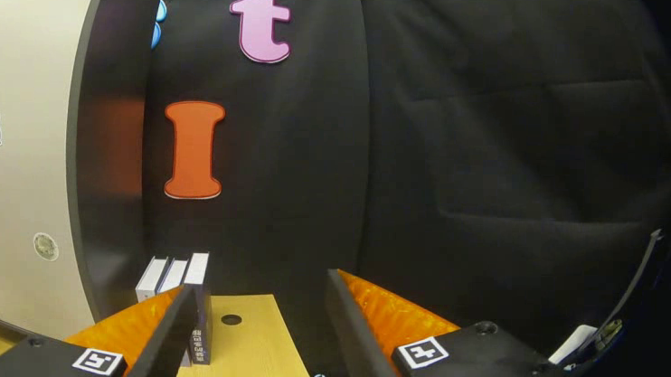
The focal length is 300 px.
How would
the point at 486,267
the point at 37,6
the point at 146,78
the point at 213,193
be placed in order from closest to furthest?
the point at 37,6
the point at 146,78
the point at 486,267
the point at 213,193

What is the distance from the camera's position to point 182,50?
0.67m

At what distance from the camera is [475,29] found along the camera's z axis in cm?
63.8

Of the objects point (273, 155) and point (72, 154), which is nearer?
point (72, 154)

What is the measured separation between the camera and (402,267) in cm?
84.7

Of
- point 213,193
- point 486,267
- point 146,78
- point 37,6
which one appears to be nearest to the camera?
point 37,6

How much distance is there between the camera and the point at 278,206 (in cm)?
84.6

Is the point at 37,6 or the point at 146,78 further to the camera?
the point at 146,78

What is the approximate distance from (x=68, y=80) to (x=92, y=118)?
0.261 feet

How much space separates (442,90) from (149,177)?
2.902 feet

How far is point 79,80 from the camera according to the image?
23.5 cm

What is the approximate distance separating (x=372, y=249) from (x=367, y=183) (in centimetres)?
24.9

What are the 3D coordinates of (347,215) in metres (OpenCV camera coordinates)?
(0.042, 0.099, 0.931)

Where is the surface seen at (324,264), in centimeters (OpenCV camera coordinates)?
(-2.6, 28.2, 92.4)

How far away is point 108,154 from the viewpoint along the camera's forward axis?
1.192ft

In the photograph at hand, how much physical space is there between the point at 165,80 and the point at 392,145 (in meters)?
0.72

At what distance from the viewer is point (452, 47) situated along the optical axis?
709 millimetres

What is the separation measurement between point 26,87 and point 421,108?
0.92m

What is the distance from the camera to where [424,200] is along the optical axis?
81.2 cm

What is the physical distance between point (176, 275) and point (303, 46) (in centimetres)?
82.3

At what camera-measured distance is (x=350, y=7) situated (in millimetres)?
867

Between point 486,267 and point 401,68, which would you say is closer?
point 486,267

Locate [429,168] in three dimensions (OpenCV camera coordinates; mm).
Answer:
(272, -57, 802)
